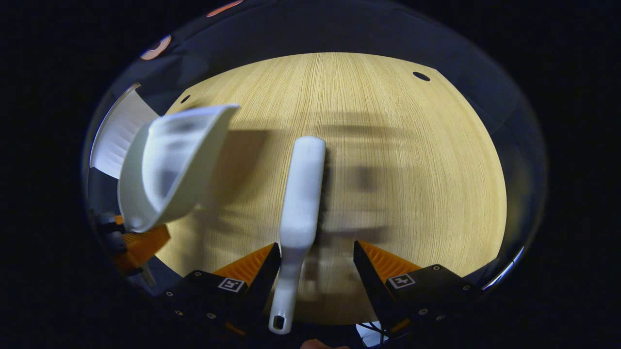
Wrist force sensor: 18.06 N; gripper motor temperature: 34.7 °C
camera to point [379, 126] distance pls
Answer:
About 20.5 cm
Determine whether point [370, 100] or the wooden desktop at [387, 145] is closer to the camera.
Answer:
The wooden desktop at [387, 145]
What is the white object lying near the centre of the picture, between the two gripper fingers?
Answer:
A handheld brush
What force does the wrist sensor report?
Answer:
The wrist sensor reports a force of 18.06 N.
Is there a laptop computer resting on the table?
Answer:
No, there is no laptop computer on the table.
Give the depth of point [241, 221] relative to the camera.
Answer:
About 18.6 cm
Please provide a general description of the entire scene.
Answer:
A wide-angle, circular view looks down on a light wood-grain tabletop surrounded by darkness. A white brush with a long handle lies near the centre, and a pale, scoop-shaped dustpan appears blurred on the left. Black and orange gripper fingers extend into the view from the bottom.
